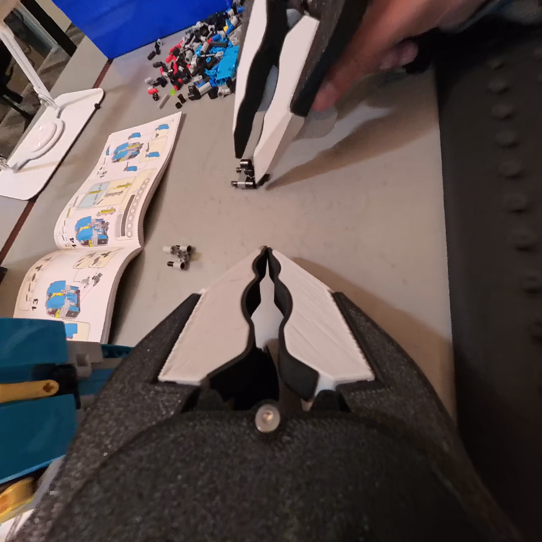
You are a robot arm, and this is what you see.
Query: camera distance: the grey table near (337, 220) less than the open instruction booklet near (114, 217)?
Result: yes
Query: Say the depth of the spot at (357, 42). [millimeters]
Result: 132 millimeters
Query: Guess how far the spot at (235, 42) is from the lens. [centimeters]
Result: 29.2 centimeters
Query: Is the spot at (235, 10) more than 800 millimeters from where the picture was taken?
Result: no
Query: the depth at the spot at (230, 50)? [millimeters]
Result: 288 millimeters
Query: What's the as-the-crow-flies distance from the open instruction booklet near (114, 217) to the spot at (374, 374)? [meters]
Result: 0.272 meters
